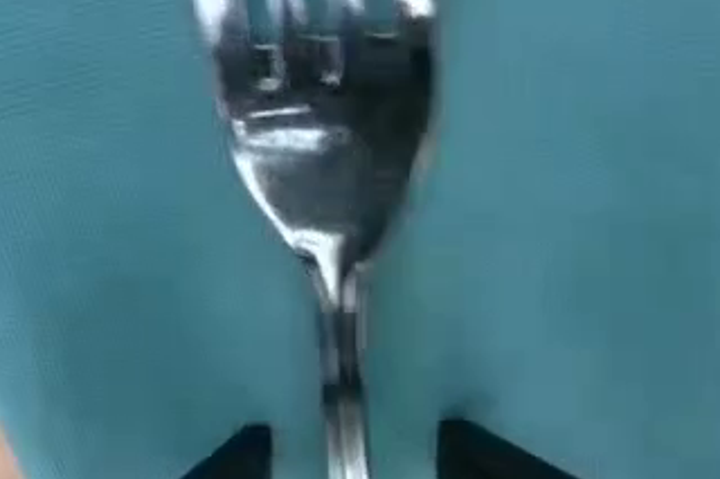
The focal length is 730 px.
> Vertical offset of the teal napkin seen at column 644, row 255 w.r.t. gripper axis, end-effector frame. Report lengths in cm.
up 3.1
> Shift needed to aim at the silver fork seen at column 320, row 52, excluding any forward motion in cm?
left 0.6; up 5.7
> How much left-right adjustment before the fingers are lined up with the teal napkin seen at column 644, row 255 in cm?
right 3.8
